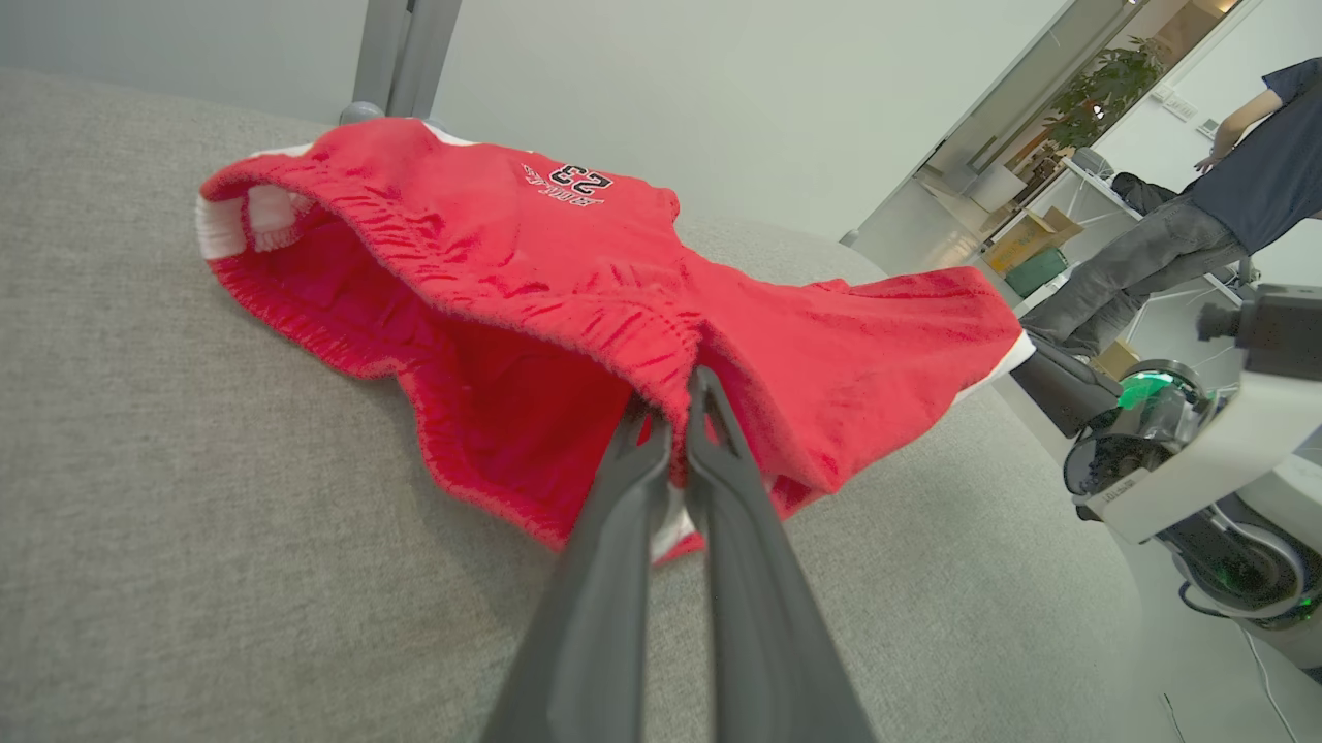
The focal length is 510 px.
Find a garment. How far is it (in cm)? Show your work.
Position in the image: (495, 248)
Edge pixels: (205, 259), (904, 445)
Apparent size = √((904 - 205)² + (445 - 259)²) = 723 px
Real size ≈ 26.0 cm
Distance = focal length · real size / apparent size = 510 · 26.0 / 723 = 18.3 cm
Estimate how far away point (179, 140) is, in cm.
20.7
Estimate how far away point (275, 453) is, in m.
0.142
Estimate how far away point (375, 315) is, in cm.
18.2
